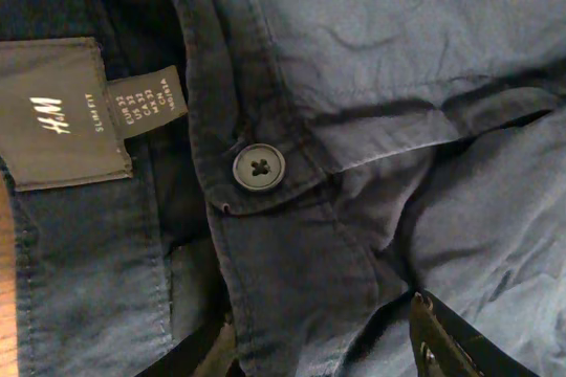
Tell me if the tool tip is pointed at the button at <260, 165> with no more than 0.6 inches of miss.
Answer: No
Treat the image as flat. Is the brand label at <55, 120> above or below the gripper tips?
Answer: Above
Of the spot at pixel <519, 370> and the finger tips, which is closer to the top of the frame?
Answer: The finger tips
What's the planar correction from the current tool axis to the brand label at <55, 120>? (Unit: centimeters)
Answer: Left by 7.5 centimeters and up by 4.9 centimeters
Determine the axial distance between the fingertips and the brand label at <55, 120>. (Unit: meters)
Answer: Approximately 0.019 meters
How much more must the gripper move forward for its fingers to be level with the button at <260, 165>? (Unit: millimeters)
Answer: Approximately 30 millimeters
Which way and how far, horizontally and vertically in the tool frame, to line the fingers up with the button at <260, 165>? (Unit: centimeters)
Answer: Left by 2.3 centimeters and up by 3.1 centimeters
